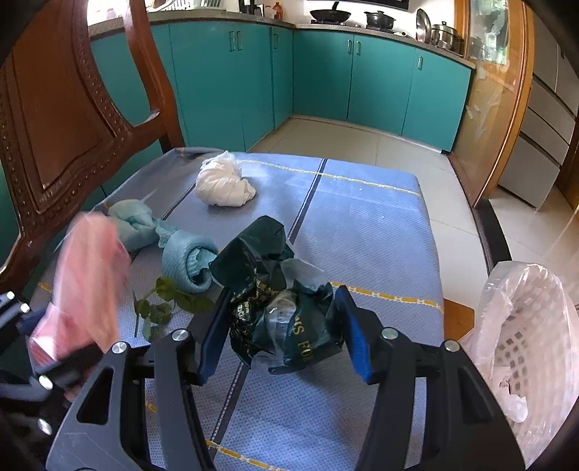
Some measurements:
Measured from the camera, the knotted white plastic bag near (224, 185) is 23 centimeters away.
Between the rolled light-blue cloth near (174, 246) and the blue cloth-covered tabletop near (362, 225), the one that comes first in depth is the rolled light-blue cloth.
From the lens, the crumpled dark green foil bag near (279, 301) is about 10 centimeters away.
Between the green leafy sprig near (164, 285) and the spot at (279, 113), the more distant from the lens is the spot at (279, 113).
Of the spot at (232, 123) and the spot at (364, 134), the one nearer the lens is the spot at (232, 123).
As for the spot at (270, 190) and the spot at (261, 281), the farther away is the spot at (270, 190).
